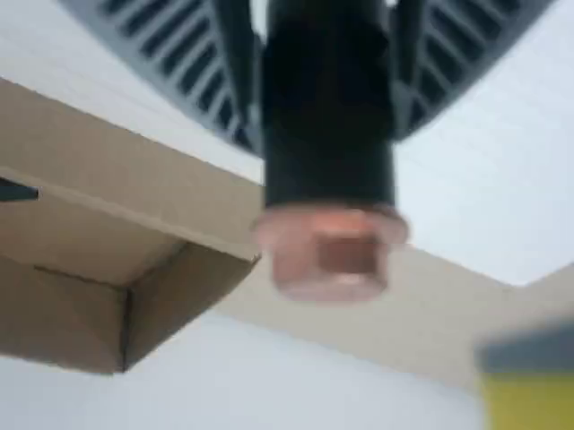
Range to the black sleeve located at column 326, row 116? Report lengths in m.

About 0.119 m

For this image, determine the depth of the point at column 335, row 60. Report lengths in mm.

About 121 mm

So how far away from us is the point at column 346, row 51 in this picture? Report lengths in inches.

About 4.8 in

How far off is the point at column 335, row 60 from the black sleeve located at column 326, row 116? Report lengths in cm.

About 1.8 cm

